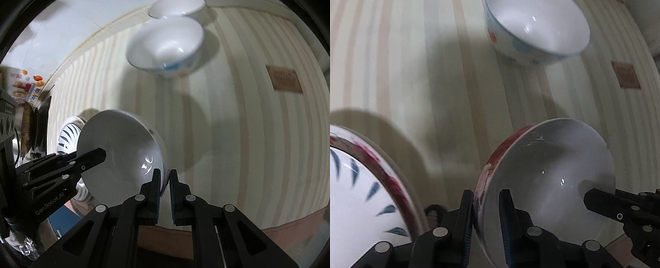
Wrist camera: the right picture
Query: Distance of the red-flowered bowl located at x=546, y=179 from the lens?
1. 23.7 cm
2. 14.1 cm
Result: 2. 14.1 cm
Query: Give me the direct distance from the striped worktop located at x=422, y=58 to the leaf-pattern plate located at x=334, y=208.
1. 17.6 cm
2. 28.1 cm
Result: 1. 17.6 cm
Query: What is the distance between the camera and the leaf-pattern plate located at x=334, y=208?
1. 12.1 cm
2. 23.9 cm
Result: 1. 12.1 cm
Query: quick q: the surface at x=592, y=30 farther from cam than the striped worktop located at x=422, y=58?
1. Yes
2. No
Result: 1. Yes
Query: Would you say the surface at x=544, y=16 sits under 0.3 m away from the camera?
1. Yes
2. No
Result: 1. Yes
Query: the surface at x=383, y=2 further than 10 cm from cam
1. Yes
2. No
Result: 1. Yes
